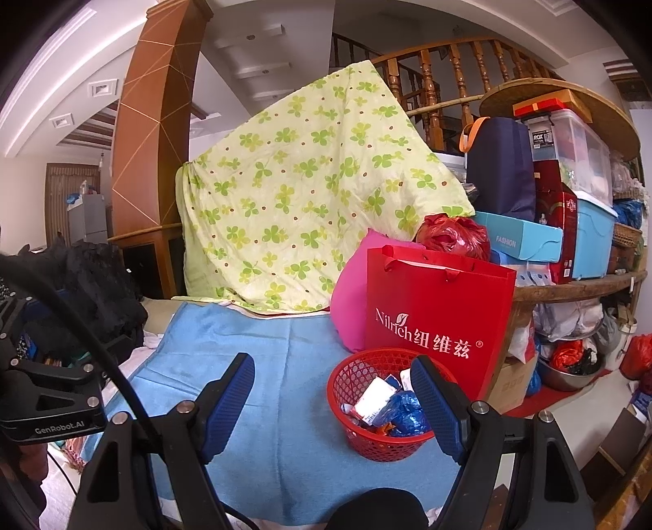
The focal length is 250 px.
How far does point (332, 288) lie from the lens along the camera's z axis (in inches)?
46.16

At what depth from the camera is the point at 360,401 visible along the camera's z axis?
397mm

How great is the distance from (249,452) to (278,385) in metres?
0.217

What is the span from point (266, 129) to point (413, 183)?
0.872m

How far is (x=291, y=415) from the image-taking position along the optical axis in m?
0.496

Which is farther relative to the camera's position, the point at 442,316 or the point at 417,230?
the point at 417,230

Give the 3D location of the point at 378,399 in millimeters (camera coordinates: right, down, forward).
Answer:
(82, 192, 396)

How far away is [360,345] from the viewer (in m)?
0.709

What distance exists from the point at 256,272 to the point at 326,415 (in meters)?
0.841

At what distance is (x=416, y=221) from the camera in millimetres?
743

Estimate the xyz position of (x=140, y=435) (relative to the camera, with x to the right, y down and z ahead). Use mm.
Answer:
(-73, 56, 62)

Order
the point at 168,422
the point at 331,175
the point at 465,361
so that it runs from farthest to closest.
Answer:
the point at 331,175 > the point at 465,361 > the point at 168,422

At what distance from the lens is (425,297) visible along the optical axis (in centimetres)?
44.3

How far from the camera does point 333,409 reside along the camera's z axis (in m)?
0.355

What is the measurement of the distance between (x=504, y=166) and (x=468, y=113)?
1.010 meters

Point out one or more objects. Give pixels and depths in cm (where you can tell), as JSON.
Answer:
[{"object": "red paper bag", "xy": [440, 318], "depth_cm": 43.2}, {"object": "red mesh basket", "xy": [346, 379]}]

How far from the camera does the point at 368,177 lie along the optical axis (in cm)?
89.8

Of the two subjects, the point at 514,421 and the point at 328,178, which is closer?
the point at 514,421
